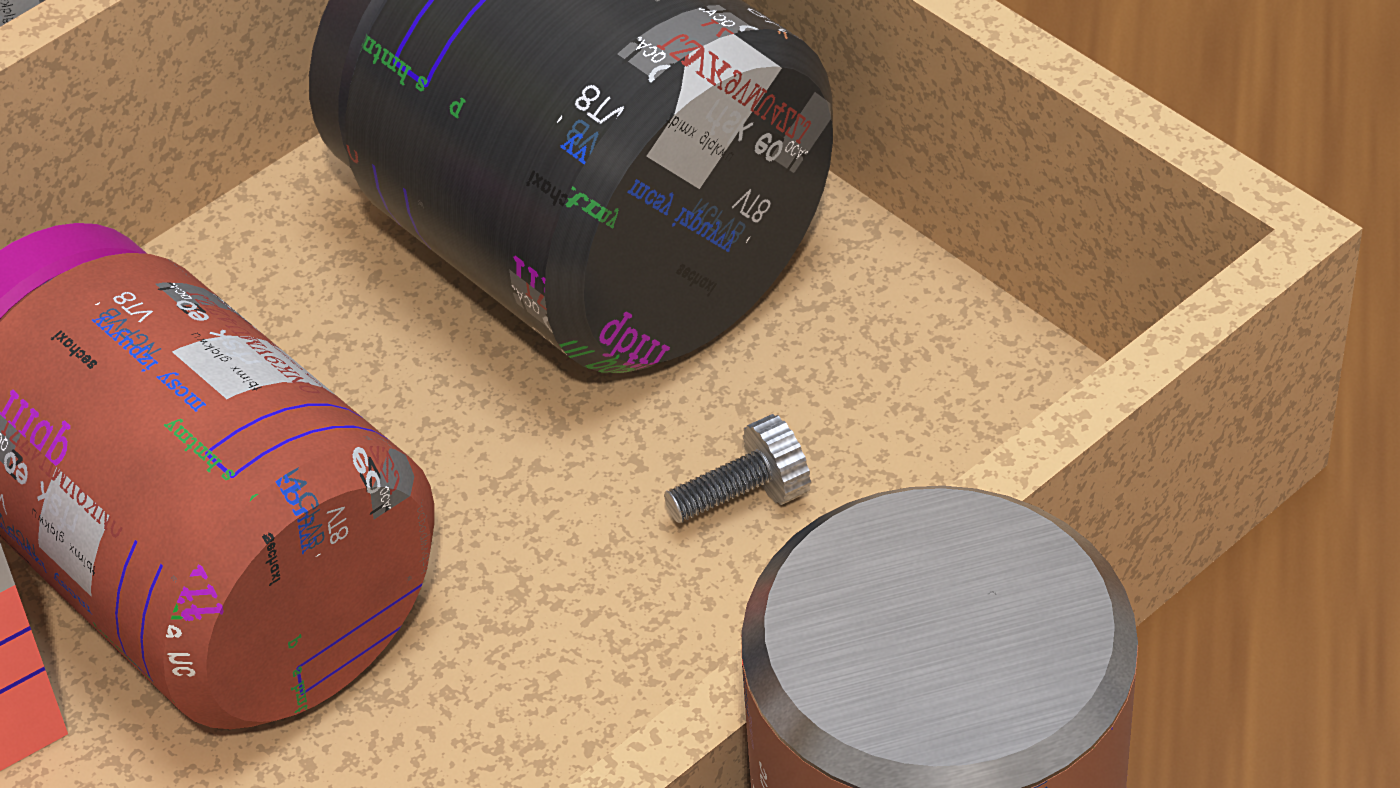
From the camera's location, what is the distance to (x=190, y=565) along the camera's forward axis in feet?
1.973

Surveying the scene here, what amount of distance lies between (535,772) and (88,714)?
0.098 meters

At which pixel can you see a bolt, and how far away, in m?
(758,467), 0.675 m

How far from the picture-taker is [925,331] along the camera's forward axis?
0.716 m

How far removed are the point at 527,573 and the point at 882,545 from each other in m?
0.168

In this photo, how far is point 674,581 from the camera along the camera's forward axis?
671 millimetres

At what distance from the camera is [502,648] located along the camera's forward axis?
66.1 cm

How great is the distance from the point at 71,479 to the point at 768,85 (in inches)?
6.79

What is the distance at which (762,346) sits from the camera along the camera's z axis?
71.6 cm

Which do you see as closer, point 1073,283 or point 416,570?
point 416,570

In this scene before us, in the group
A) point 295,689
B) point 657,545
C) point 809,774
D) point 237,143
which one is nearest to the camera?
point 809,774

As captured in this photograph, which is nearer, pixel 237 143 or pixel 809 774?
pixel 809 774

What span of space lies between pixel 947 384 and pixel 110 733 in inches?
8.01

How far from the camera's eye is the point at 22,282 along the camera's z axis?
64.9cm

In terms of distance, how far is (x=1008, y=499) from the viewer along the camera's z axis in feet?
1.732

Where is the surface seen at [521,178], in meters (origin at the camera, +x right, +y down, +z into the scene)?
(-0.038, -0.046, 0.659)

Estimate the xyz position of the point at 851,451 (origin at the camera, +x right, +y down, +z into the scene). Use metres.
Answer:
(0.034, 0.013, 0.693)

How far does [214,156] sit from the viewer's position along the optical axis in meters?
0.750
